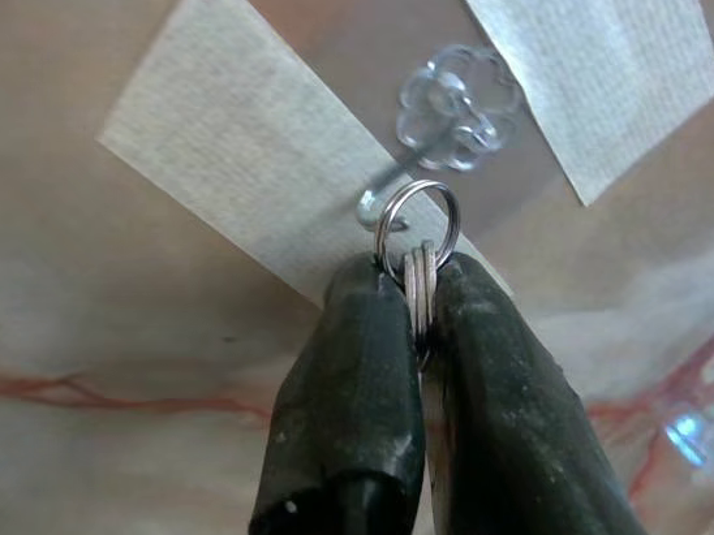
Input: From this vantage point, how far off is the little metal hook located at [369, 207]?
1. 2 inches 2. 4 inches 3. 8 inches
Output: 2. 4 inches
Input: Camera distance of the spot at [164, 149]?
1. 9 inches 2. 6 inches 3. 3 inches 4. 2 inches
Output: 3. 3 inches
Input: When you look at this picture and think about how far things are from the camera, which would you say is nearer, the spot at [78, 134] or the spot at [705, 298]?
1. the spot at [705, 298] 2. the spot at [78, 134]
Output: 2. the spot at [78, 134]
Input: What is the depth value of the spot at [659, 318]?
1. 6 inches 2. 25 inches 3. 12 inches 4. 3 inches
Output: 1. 6 inches
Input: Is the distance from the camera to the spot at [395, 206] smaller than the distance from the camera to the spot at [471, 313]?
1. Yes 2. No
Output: 2. No
